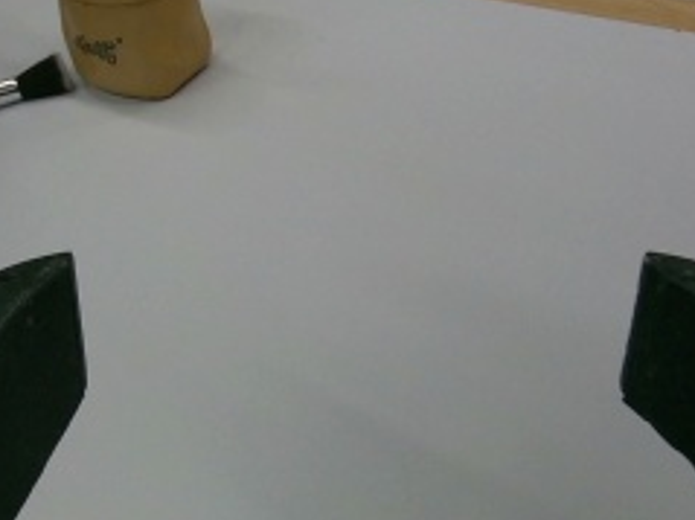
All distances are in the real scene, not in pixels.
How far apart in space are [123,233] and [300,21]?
0.695ft

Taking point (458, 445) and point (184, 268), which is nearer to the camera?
point (458, 445)

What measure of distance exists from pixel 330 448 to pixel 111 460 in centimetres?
7.1

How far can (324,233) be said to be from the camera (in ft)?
0.89

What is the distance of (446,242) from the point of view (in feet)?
0.87

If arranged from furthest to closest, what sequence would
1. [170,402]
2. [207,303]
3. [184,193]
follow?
[184,193], [207,303], [170,402]

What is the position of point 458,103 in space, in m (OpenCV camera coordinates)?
(0.058, -0.083, 0.337)

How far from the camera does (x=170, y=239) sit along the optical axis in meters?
0.27

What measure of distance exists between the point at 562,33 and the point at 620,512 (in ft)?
0.94

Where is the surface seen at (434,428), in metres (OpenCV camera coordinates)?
(0.027, 0.054, 0.207)

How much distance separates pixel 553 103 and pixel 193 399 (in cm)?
23.5

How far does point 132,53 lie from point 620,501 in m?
0.30

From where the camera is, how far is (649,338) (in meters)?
0.10

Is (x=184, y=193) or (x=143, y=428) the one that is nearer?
(x=143, y=428)

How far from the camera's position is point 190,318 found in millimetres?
242

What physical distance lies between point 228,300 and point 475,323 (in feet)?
0.31

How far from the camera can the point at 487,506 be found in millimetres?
189

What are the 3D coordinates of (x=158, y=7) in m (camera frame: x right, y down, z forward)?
(-0.100, -0.133, 0.321)

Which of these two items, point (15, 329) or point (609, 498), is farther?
point (609, 498)

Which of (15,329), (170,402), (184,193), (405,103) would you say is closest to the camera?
(15,329)

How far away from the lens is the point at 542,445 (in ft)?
0.66

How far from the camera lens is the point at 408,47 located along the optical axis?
1.252 ft

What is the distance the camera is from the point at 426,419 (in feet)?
0.69
